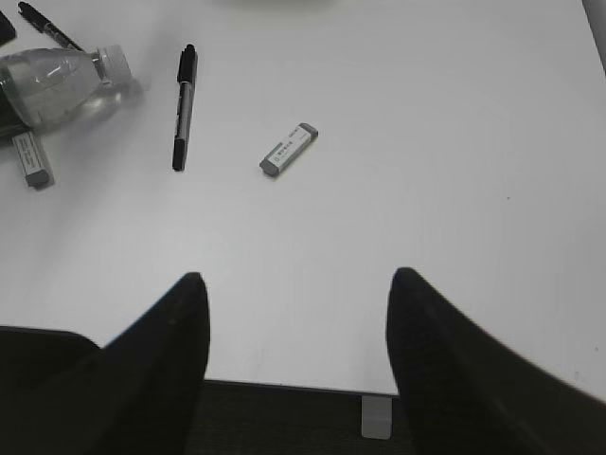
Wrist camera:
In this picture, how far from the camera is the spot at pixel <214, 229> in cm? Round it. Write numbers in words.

Thirty-six centimetres

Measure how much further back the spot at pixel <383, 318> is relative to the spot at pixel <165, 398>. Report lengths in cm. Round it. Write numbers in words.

Twenty-five centimetres

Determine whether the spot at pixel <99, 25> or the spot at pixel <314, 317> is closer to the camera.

The spot at pixel <314, 317>

